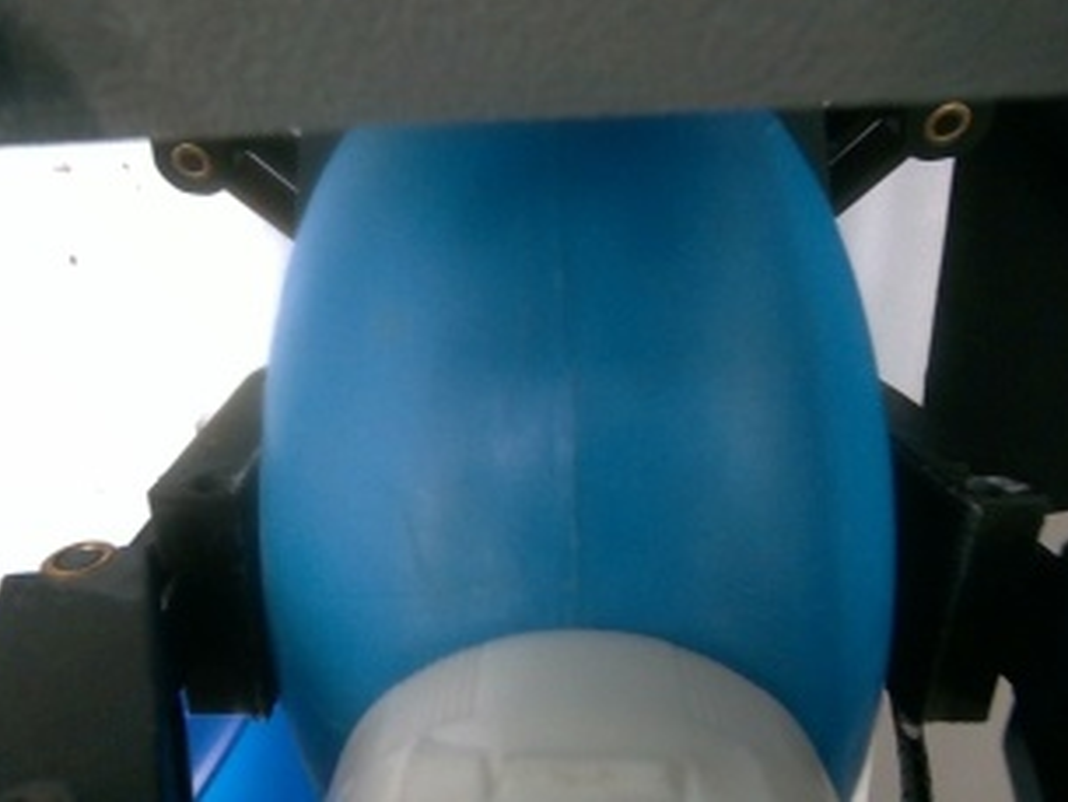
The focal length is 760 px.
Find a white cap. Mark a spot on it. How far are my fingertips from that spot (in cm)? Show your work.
Where the fingertips would meet: pixel (548, 432), depth ≈ 11.4 cm
White cap: pixel (569, 716), depth ≈ 5.4 cm
Forward = object depth - fingertip depth = 5.4 - 11.4 = -6.0 cm
Right of the fingertips ≈ -0.4 cm
Down from the fingertips ≈ 1.6 cm
Distance = √(forward² + right² + down²) = √((-6.0)² + (-0.4)² + 1.6²) = 6.2 cm
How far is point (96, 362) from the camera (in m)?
0.287
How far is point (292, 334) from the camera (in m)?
0.071
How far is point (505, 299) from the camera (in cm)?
6.3
